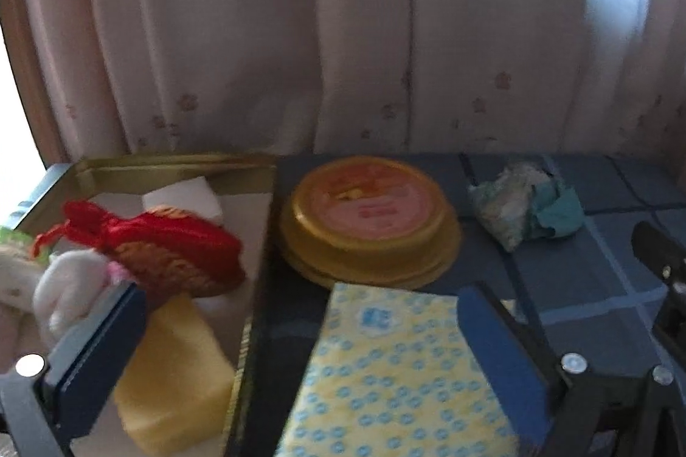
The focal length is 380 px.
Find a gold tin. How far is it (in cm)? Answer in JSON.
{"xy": [371, 220], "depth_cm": 21.4}
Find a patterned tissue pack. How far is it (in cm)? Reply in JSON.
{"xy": [398, 451], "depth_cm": 10.2}
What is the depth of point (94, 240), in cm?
18.3
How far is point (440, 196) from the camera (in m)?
0.23
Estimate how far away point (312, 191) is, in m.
0.24
